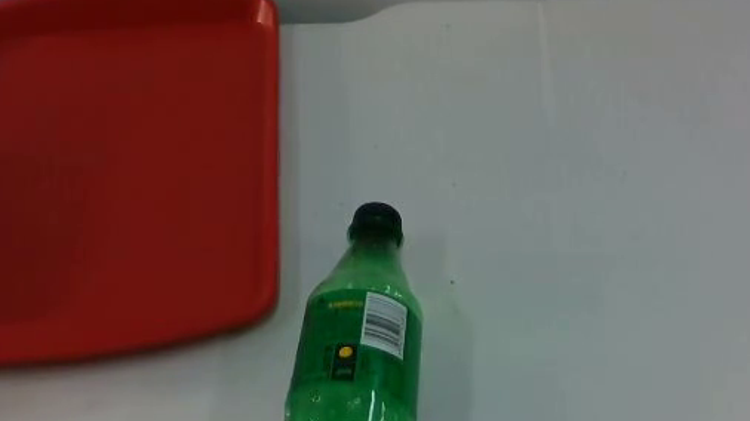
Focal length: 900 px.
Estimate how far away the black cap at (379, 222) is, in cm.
51.7
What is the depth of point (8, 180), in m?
0.601
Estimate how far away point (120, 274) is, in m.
0.541
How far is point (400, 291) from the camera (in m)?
0.461
